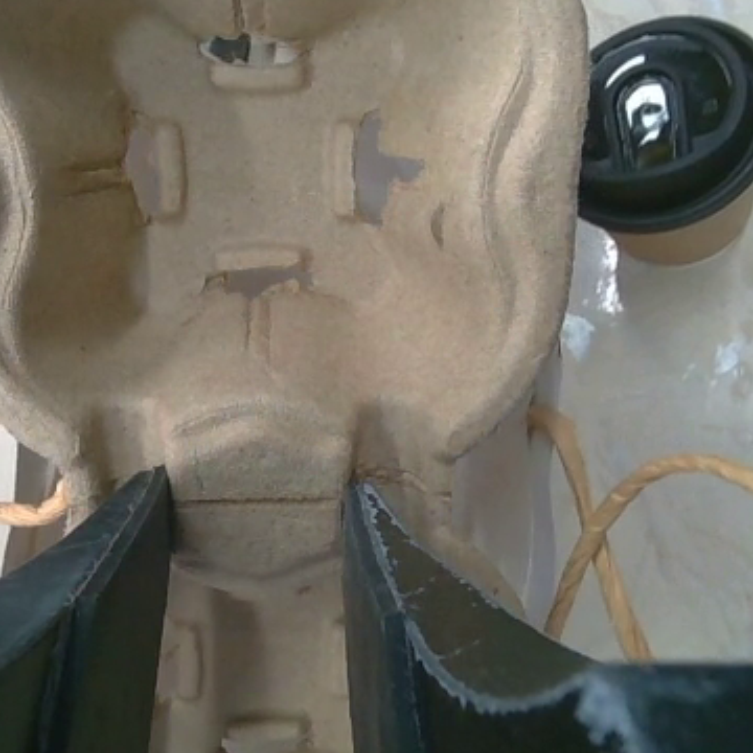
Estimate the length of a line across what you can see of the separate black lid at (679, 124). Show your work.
True size ≈ 8.3 cm
Endpoints: (679, 17), (679, 226)
Apparent size = 226 - 17 = 209 px
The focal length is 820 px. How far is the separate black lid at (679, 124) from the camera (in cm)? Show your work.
Depth = focal length · true size / apparent size = 820 · 8.3 / 209 = 32.6 cm
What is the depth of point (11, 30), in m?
0.128
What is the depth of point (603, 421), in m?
0.394
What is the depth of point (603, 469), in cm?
38.9
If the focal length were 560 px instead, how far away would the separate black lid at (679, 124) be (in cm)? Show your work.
Depth = focal length · true size / apparent size = 560 · 8.3 / 209 = 22.2 cm
